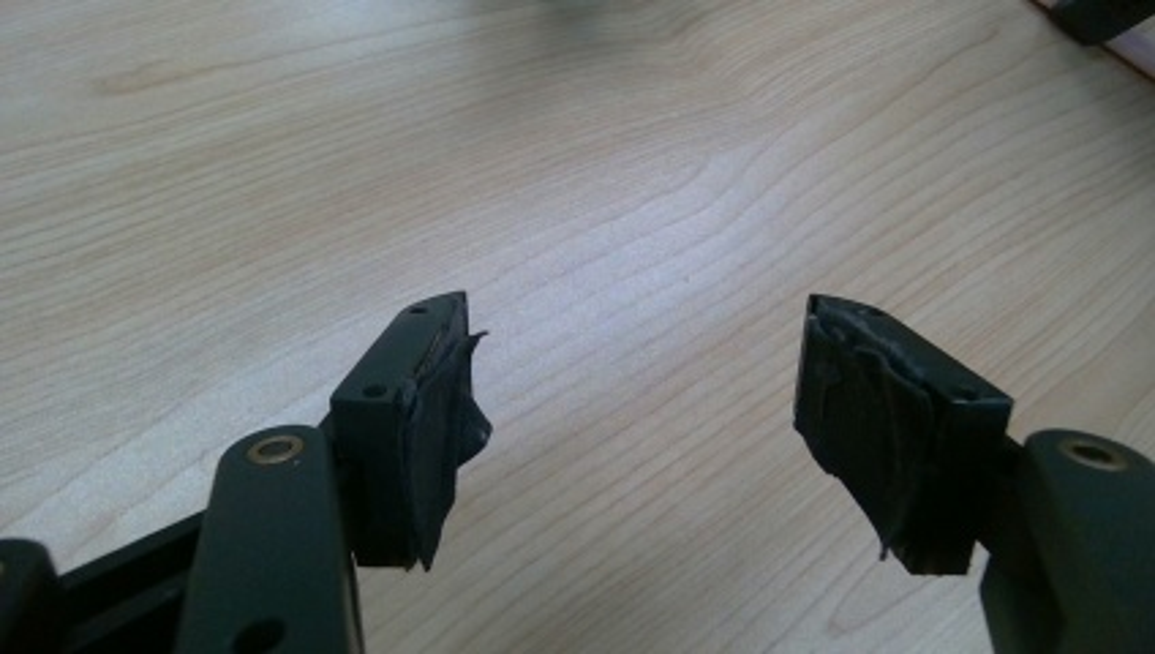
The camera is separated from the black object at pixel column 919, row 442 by 9 centimetres.
